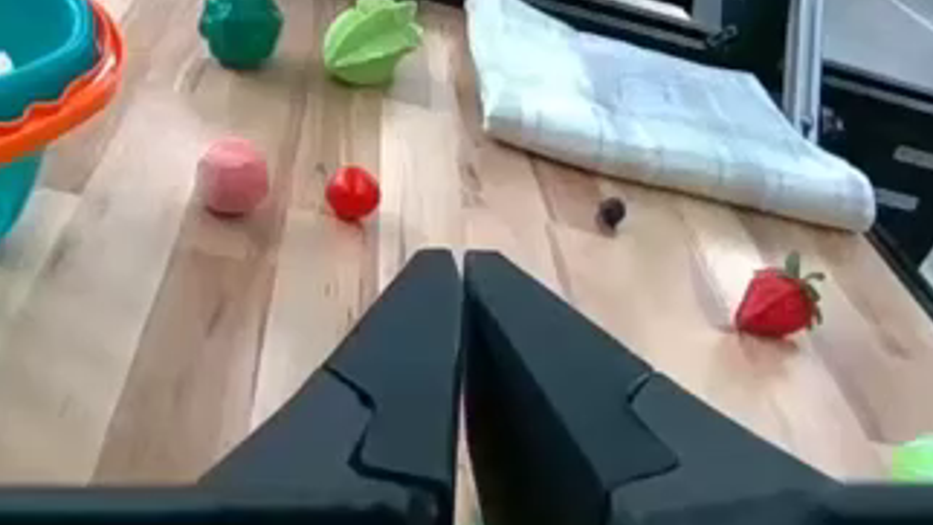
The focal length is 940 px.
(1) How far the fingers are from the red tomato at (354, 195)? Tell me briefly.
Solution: 0.334 m.
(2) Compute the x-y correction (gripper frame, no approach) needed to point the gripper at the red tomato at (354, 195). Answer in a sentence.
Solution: It's 0.027 m to the left and 0.122 m down.
